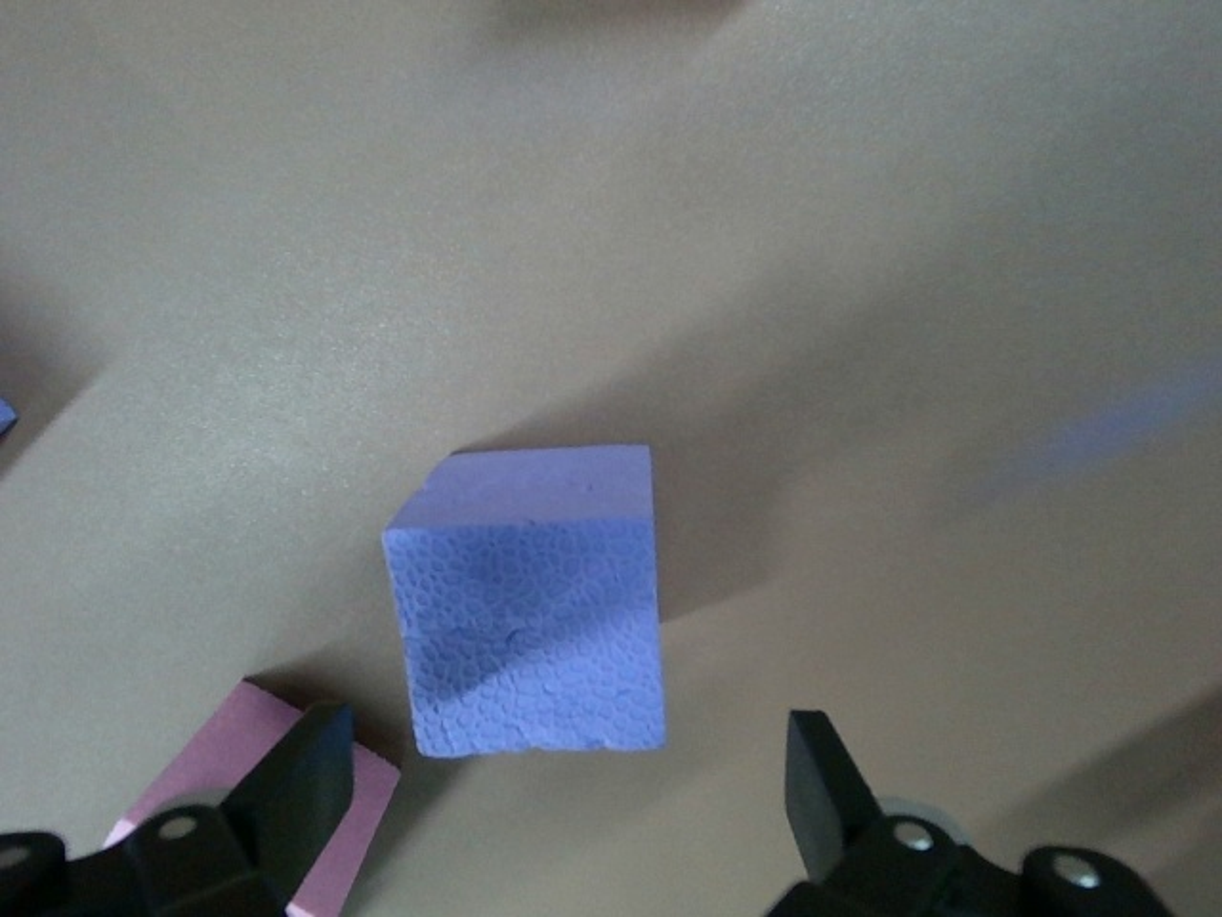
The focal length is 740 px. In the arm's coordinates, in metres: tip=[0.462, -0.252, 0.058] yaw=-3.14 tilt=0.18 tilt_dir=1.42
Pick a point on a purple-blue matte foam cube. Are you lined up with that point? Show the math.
Purple-blue matte foam cube: at (520, 553)
Where the gripper would land: (573, 727)
Error right in the picture ≈ -0.010 m
Error up in the picture ≈ 0.044 m
Picture right, in the arm's axes = (cos(yaw), sin(yaw)) = (cos(-3.14), sin(-3.14)) = (-1.000, -0.002)
Picture up, in the arm's axes = (-sin(yaw), cos(yaw)) = (0.002, -1.000)
Move = error right × picture right + error up × picture up = -0.010 × (-1.000, -0.002) + 0.044 × (0.002, -1.000) = (0.010, -0.044) m
New position = tip + move = (0.462, -0.252) + (0.010, -0.044) = (0.472, -0.296) m
Length of the move = √(0.010² + (-0.044)²) = 0.045 m
Lined up (within 0.02 m)? 0.045 ≥ 0.02, so no
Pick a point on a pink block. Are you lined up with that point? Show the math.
Pink block: at (222, 753)
Where the gripper would land: (573, 727)
Error right in the picture ≈ -0.105 m
Error up in the picture ≈ -0.030 m
Picture right, in the arm's axes = (cos(yaw), sin(yaw)) = (cos(-3.14), sin(-3.14)) = (-1.000, -0.002)
Picture up, in the arm's axes = (-sin(yaw), cos(yaw)) = (0.002, -1.000)
Move = error right × picture right + error up × picture up = -0.105 × (-1.000, -0.002) + (-0.030) × (0.002, -1.000) = (0.105, 0.030) m
New position = tip + move = (0.462, -0.252) + (0.105, 0.030) = (0.567, -0.222) m
Length of the move = √(0.105² + 0.030²) = 0.109 m
Lined up (within 0.02 m)? 0.109 ≥ 0.02, so no
